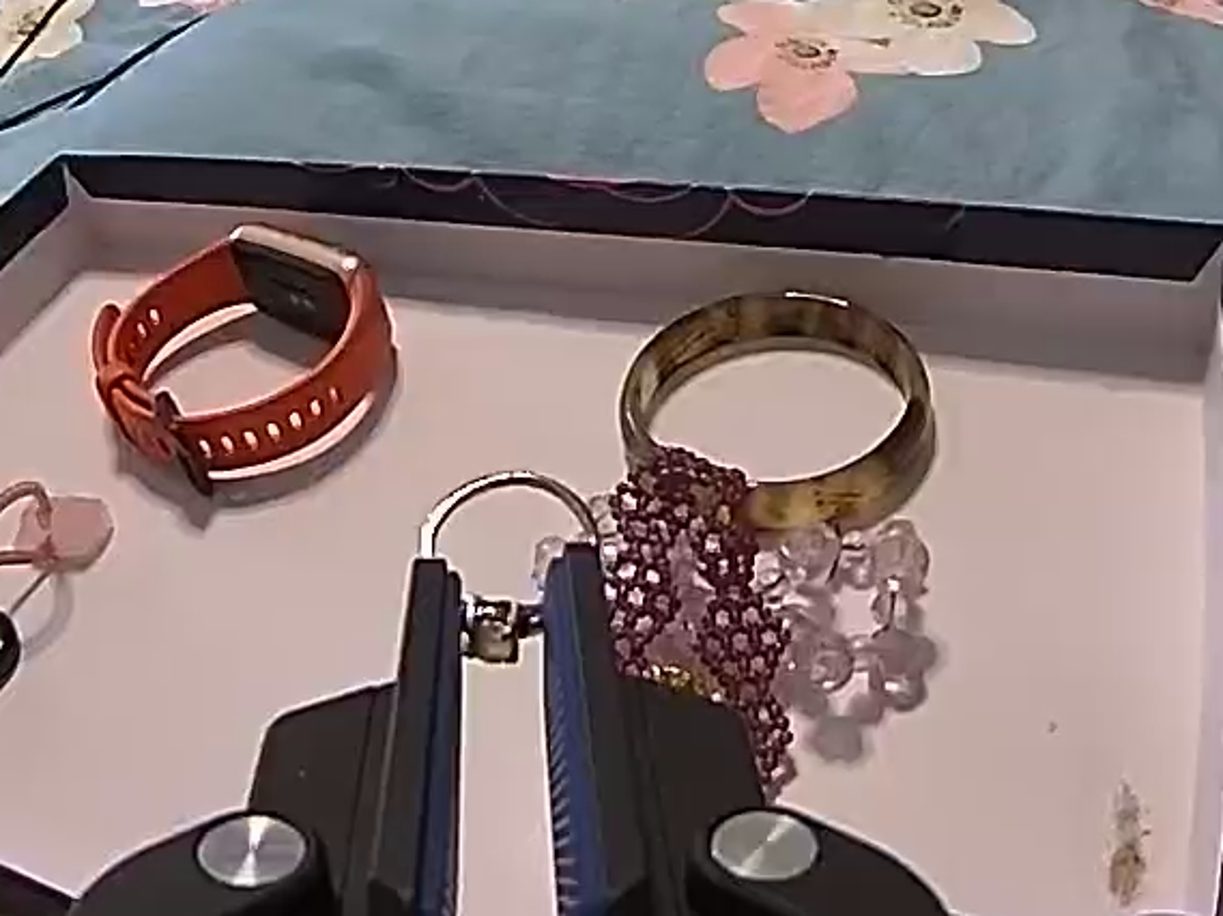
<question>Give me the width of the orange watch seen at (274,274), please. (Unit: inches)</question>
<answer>Around 2.5 in, I'd say.</answer>
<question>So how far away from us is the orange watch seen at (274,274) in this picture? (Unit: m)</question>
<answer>That's 0.303 m.</answer>
